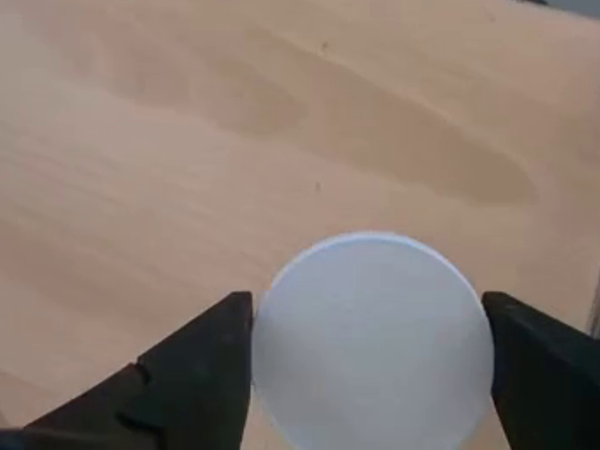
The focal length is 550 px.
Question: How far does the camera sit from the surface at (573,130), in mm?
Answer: 192 mm

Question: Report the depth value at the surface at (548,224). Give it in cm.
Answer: 18.9 cm

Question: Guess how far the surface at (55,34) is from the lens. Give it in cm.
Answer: 23.4 cm

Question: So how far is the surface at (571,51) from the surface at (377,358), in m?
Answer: 0.157 m

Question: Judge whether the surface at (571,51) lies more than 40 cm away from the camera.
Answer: no

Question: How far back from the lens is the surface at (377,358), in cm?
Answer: 9.8 cm

